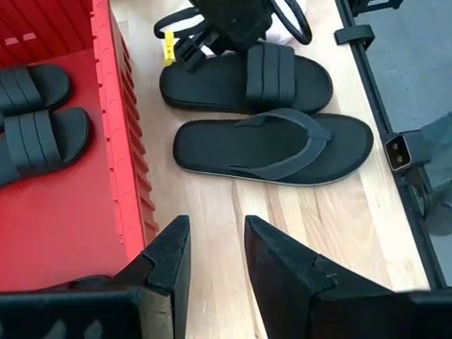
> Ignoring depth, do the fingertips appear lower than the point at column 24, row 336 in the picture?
No.
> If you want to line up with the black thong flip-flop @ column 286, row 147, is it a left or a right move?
The answer is right.
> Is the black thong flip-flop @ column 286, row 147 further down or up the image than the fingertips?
In the image, the black thong flip-flop @ column 286, row 147 appears further up.
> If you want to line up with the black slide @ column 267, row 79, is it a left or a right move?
The answer is right.
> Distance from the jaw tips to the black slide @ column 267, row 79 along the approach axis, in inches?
Still 14.7 in.
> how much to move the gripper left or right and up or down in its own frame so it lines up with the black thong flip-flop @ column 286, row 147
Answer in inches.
It's 5.0 in right and 2.3 in down.
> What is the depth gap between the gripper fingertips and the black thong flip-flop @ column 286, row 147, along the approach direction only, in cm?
About 32.5 cm along the axis.
